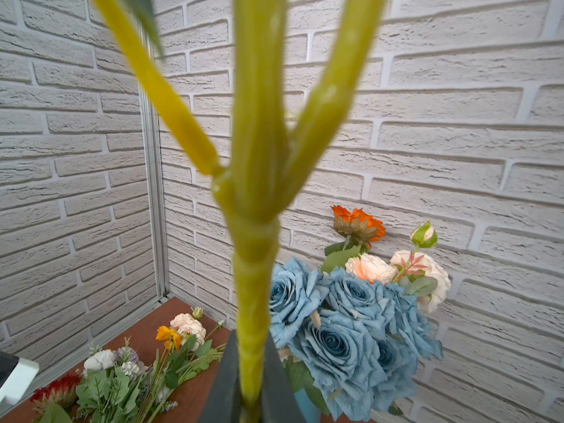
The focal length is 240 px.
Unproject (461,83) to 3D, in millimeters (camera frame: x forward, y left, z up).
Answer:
(379, -254, 173)

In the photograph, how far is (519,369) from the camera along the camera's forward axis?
45.7cm

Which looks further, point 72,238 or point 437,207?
point 72,238

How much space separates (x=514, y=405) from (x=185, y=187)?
814mm

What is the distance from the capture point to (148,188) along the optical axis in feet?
2.349

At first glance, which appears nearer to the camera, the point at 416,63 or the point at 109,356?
the point at 416,63

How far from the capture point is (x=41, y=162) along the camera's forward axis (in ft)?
1.490

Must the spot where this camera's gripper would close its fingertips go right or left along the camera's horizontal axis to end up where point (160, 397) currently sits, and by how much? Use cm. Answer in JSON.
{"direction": "left", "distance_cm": 24.9}

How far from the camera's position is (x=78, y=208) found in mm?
542

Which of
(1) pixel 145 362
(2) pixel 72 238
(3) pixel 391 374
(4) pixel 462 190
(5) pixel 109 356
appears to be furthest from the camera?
(1) pixel 145 362

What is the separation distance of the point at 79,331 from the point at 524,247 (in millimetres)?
990

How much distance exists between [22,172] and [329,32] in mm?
666

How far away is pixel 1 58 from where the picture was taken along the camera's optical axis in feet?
1.212

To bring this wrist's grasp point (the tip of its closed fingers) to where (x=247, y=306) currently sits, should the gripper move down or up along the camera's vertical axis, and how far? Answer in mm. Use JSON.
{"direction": "up", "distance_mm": 25}

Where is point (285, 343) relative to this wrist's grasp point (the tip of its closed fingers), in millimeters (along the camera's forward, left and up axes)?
(139, -16, -70)

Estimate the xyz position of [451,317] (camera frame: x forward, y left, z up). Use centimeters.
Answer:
(47.9, -29.8, -17.8)

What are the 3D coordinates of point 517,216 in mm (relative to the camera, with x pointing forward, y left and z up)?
(402, -339, -6)

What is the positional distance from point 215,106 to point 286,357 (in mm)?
522

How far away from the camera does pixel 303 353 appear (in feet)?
0.788

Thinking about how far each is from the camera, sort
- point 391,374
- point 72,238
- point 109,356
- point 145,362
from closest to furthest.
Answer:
point 391,374 < point 109,356 < point 72,238 < point 145,362

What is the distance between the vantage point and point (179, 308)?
76.2cm

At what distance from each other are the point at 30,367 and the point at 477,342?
2.120ft

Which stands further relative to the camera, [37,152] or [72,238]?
[72,238]

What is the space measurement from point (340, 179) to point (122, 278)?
0.703 metres

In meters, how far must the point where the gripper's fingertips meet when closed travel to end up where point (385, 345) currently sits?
0.268

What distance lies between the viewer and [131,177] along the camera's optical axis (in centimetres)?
65.7

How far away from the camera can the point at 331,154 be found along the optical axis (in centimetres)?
48.3
